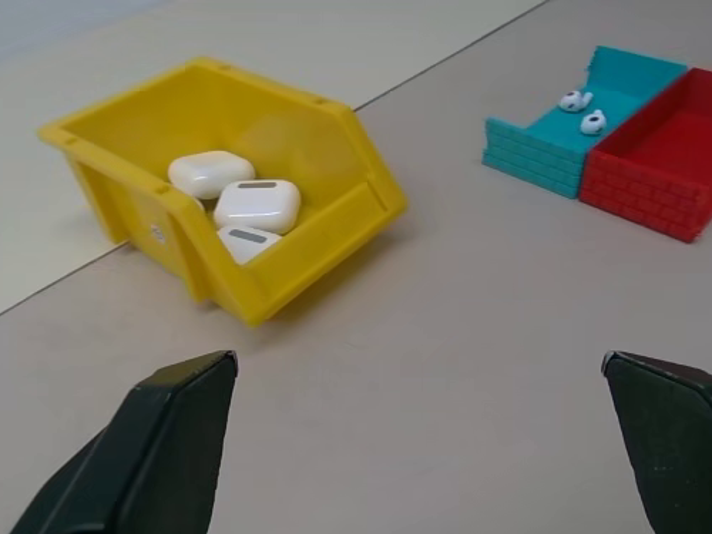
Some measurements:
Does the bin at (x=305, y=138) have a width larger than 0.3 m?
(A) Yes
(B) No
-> B
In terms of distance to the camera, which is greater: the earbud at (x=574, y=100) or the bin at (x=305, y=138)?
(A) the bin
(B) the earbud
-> B
